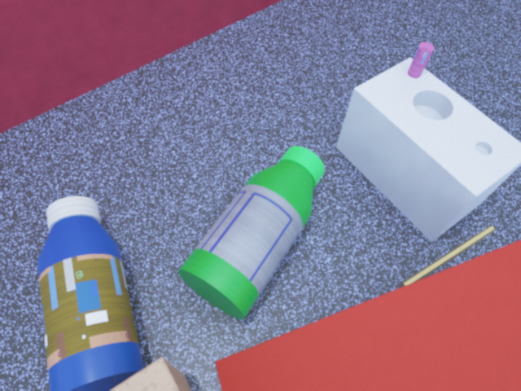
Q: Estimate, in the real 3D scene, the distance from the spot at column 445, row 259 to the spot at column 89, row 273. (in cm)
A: 22
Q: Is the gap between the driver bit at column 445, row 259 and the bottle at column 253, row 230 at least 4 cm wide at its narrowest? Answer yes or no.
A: yes
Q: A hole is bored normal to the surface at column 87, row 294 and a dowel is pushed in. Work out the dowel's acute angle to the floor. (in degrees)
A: 72
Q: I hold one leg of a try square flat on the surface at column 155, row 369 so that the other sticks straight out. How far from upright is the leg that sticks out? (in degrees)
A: 1
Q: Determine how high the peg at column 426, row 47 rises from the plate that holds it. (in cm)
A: 2
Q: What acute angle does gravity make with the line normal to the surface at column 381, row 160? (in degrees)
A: 90
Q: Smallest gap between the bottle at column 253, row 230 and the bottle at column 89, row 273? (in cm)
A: 3
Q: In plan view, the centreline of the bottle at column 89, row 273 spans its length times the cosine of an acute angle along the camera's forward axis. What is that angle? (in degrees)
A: 23
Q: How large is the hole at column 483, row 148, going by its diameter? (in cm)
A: 1
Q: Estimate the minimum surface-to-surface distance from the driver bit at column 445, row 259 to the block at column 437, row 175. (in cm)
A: 1
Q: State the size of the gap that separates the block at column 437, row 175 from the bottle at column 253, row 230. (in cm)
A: 4
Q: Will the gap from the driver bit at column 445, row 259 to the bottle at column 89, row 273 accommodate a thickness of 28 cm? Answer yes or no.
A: no
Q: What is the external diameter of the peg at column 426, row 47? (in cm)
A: 1
